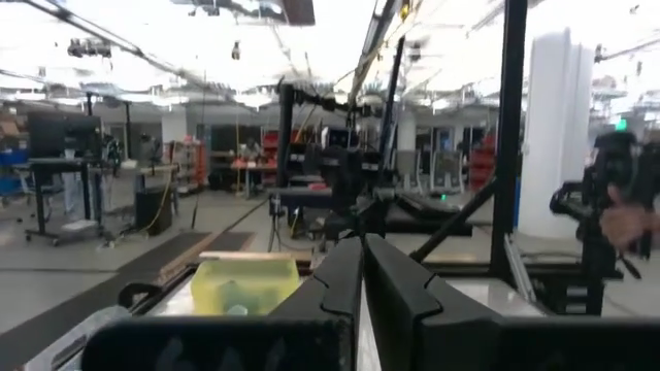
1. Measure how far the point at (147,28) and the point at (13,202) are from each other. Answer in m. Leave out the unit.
2.30
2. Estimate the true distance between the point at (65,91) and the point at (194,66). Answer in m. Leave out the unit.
1.53
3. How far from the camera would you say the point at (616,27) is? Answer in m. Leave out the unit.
2.79
